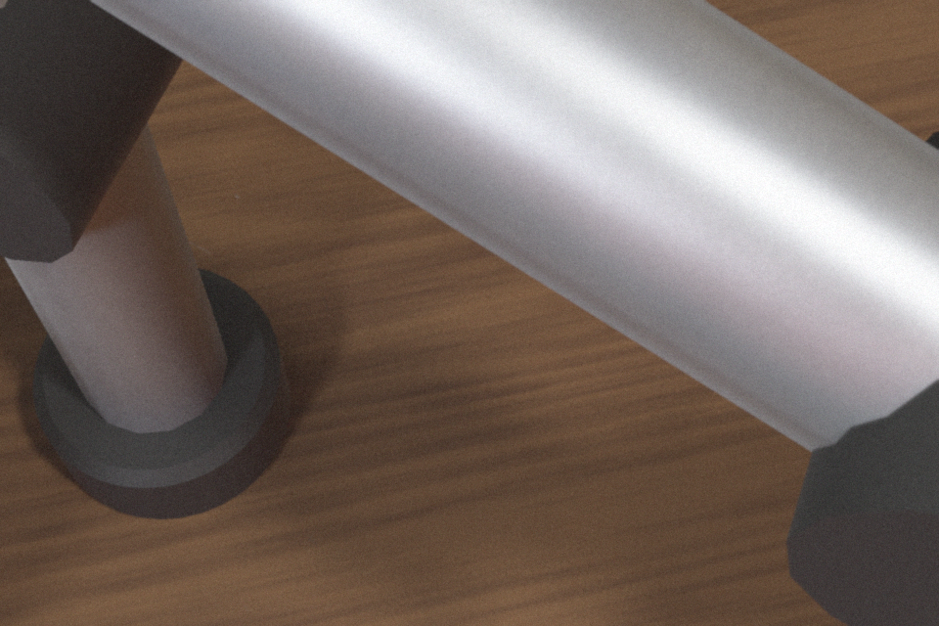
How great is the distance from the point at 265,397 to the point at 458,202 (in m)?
0.256

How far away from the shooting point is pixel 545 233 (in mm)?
184

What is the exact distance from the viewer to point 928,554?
7.06 inches

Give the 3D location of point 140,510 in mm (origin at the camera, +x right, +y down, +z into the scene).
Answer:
(-99, 59, 440)

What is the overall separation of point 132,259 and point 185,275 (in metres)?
0.032

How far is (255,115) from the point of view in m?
0.519

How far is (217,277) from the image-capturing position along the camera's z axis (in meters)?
0.452

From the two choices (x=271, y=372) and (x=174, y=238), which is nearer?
(x=174, y=238)

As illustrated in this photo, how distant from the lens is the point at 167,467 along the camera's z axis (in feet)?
1.381

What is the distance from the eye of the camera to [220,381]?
1.411 ft

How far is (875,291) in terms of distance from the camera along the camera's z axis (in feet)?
0.582

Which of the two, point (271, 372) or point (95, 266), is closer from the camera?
point (95, 266)

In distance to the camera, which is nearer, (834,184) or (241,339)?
(834,184)

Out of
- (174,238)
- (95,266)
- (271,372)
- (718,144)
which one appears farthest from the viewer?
(271,372)

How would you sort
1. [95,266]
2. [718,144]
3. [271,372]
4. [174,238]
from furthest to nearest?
[271,372] > [174,238] > [95,266] > [718,144]

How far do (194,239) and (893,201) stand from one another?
0.349 metres

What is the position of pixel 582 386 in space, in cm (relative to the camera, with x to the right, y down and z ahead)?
(3.6, 2.4, 47.0)

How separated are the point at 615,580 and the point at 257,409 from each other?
11.9 cm

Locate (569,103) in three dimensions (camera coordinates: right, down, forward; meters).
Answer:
(0.012, -0.025, 0.175)

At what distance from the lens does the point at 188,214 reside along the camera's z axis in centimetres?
50.1

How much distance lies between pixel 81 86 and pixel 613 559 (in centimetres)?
23.2

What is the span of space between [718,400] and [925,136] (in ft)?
0.425

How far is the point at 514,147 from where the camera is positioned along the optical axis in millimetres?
178
